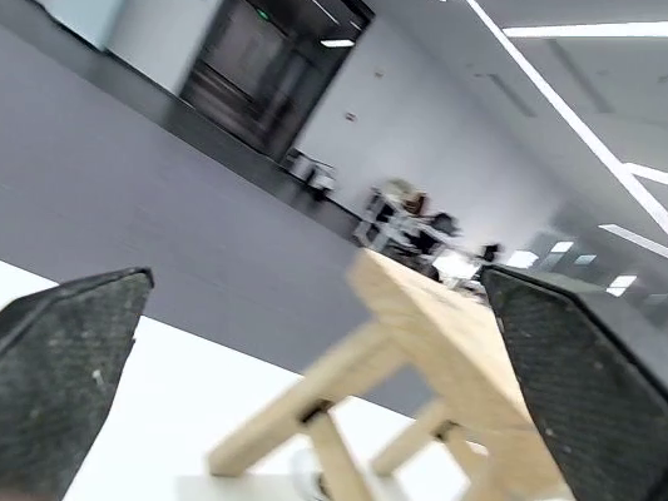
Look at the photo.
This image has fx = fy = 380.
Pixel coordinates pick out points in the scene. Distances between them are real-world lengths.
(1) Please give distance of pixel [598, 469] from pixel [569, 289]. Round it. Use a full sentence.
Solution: Between pixel [598, 469] and pixel [569, 289], the distance is 0.03 meters.
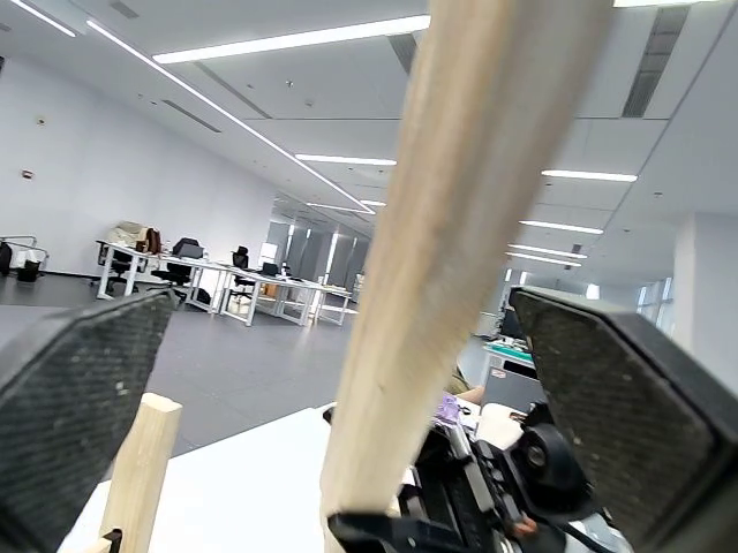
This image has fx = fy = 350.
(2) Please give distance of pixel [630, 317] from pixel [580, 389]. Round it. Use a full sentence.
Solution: Between pixel [630, 317] and pixel [580, 389], the distance is 0.02 meters.
